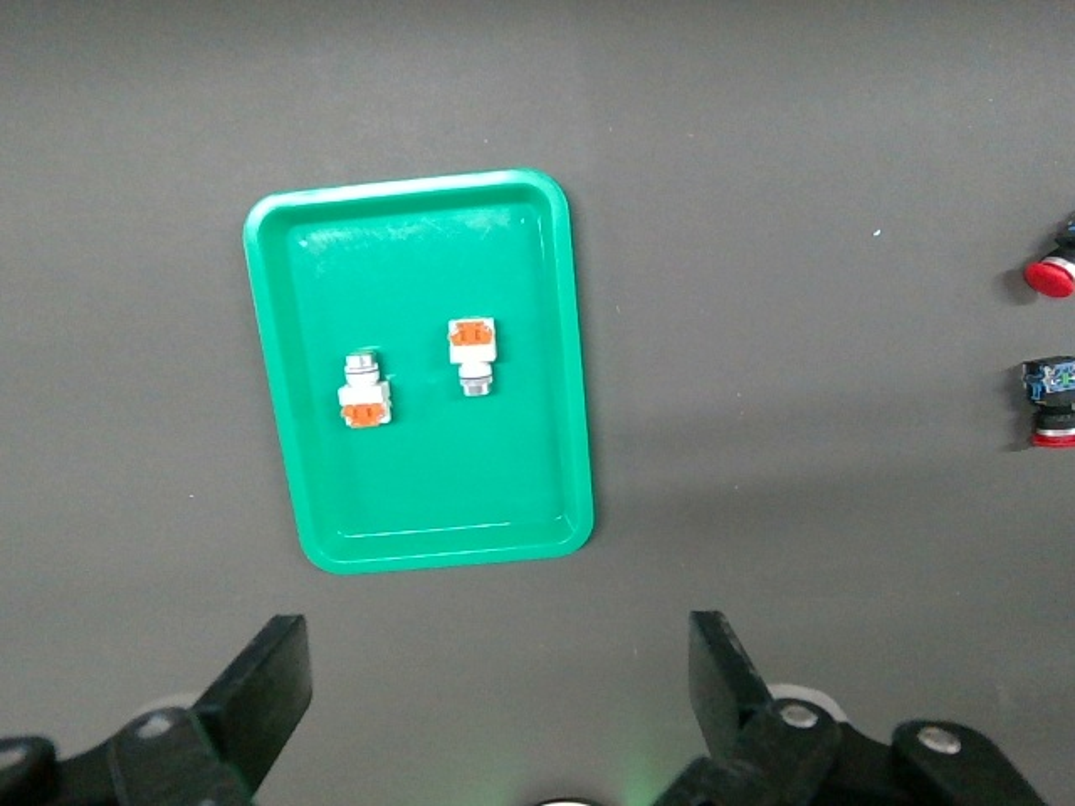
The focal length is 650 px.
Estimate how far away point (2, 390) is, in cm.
58.0
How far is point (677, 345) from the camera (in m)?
0.569
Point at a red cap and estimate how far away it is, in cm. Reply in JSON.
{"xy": [1047, 277], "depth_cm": 53.3}
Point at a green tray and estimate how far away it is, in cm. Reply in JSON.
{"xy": [363, 267], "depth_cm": 55.4}
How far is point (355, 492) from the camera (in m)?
0.599
